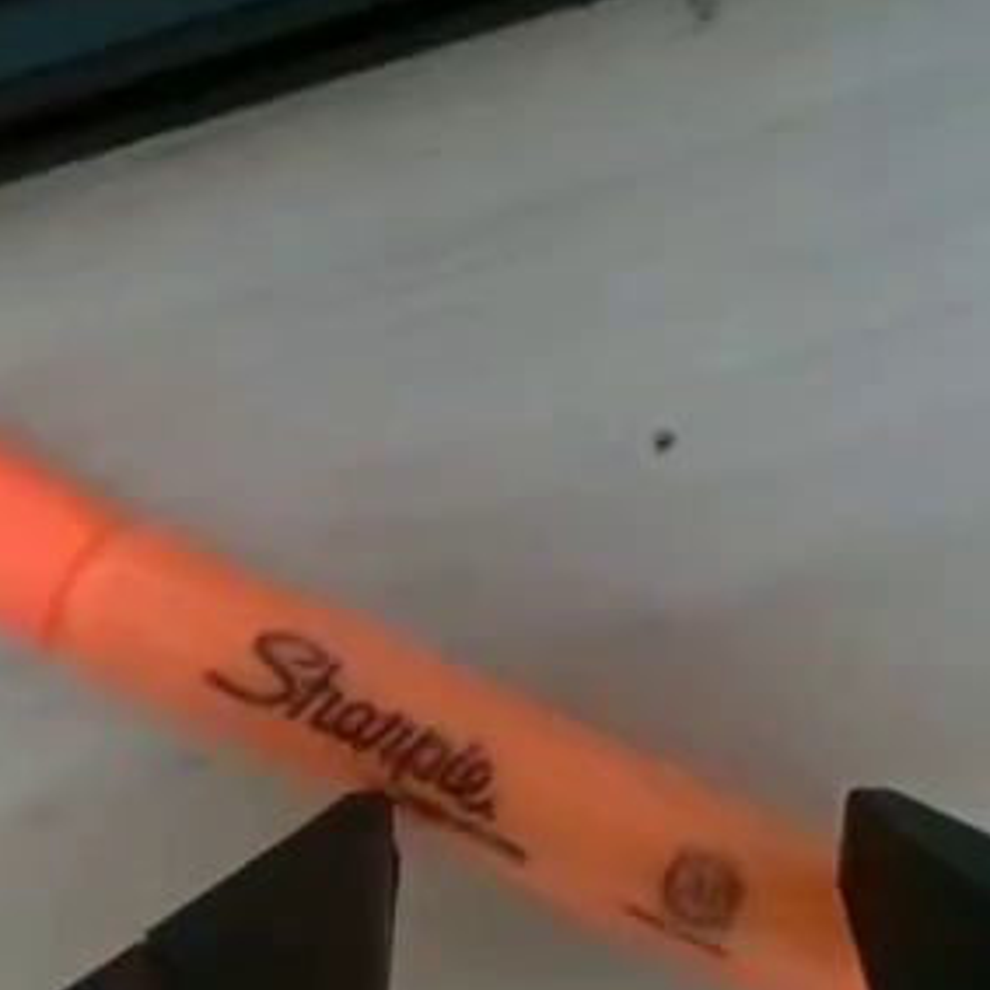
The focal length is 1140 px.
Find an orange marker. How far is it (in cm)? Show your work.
Location: (327, 715)
Edge pixels: (330, 782), (399, 637)
Apparent span = sqrt((399 - 330)**2 + (782 - 637)**2) = 161 px
Real span ~ 1.6 cm
Depth = focal length * real span / apparent span = 1140 * 1.6 / 161 = 11.3 cm
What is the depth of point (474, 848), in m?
0.112
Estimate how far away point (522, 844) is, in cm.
11.0
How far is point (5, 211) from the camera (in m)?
0.120
